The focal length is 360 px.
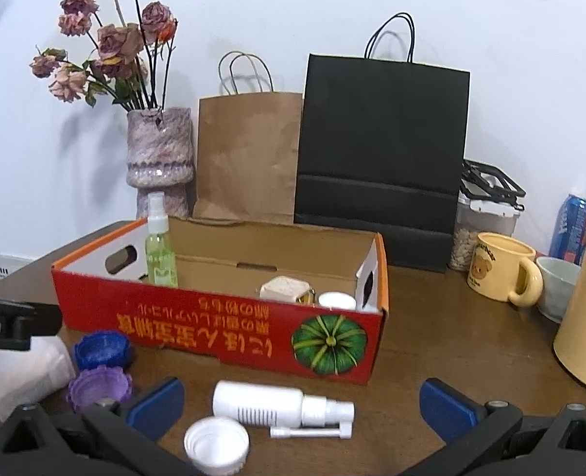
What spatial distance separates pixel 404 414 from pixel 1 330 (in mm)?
270

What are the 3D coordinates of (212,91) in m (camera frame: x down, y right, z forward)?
(-0.302, -0.163, 0.684)

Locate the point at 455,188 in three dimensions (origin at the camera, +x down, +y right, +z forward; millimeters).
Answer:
(-83, 248, 516)

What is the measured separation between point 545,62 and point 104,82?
0.85 metres

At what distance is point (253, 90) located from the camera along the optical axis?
2.185 ft

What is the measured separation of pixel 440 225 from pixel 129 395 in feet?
1.60

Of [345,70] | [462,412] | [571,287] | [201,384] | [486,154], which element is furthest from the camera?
[486,154]

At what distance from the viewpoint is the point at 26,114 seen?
0.81 meters

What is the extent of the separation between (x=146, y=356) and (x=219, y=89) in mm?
556

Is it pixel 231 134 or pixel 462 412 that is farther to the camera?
pixel 231 134

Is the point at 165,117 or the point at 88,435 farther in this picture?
the point at 165,117

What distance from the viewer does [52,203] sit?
866 millimetres

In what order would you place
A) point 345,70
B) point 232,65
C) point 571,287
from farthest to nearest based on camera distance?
point 232,65, point 345,70, point 571,287

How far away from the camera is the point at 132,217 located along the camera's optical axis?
31.85 inches

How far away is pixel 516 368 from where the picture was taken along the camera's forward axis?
304 mm

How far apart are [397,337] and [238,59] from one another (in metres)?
0.59

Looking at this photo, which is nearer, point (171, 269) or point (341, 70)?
point (171, 269)

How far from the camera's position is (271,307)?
0.27 meters

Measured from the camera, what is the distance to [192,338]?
0.984 ft

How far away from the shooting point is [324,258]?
49.6cm

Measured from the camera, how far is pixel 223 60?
659mm

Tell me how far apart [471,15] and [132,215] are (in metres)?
0.85

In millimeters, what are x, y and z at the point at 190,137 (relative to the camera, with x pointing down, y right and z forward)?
(-212, -210, 713)
